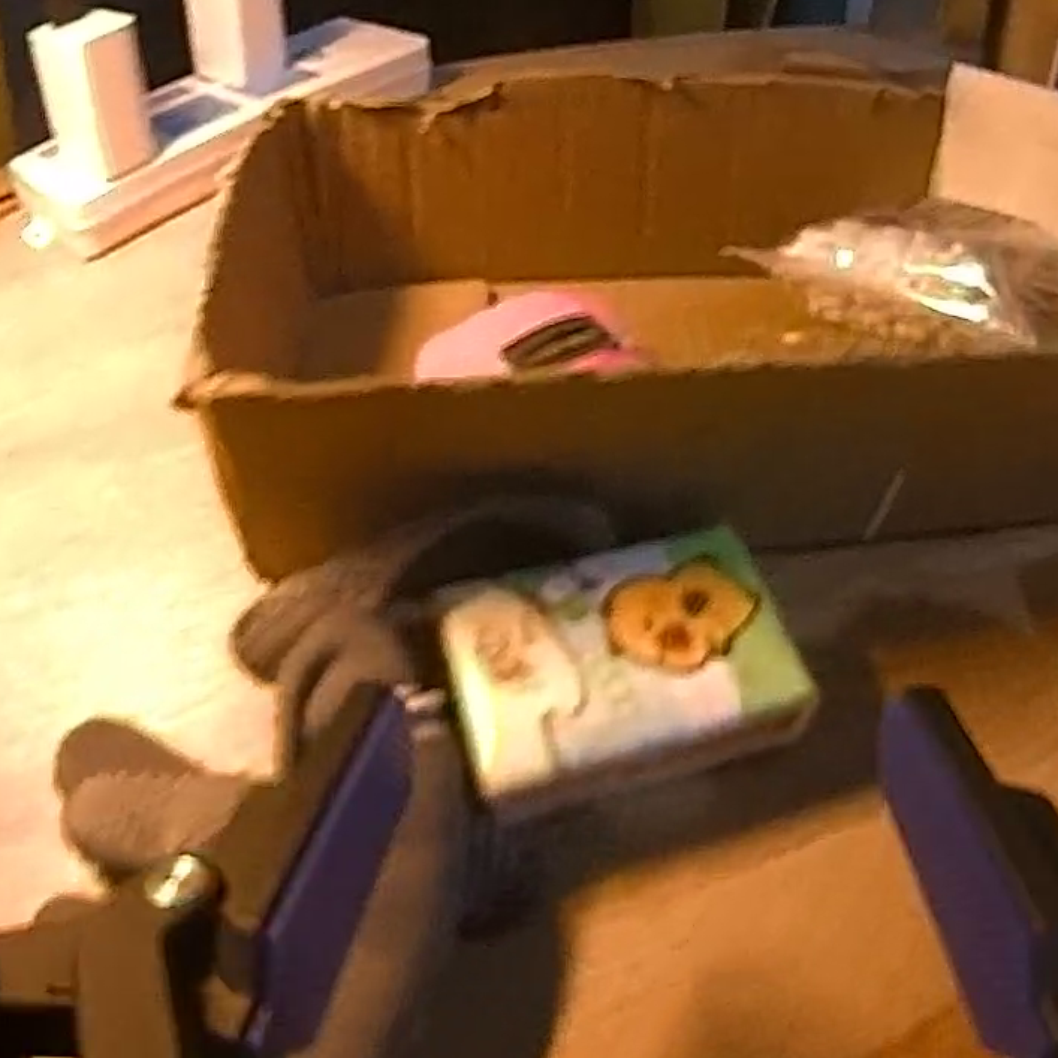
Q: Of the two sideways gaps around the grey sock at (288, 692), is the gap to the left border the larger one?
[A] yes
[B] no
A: [B] no
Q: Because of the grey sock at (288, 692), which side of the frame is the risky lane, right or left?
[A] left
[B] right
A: [A] left
